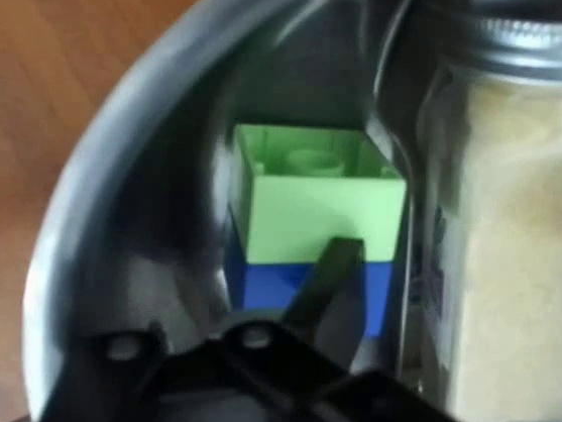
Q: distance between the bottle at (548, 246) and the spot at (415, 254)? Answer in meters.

They're about 0.046 meters apart.

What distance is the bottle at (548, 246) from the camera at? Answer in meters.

Maybe 0.146 meters.

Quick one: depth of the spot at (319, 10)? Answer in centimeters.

That's 17.0 centimeters.

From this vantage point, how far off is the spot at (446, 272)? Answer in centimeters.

Approximately 16.3 centimeters.

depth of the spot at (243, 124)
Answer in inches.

I'd estimate 7.1 inches.

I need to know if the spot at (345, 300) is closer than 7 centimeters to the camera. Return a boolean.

false

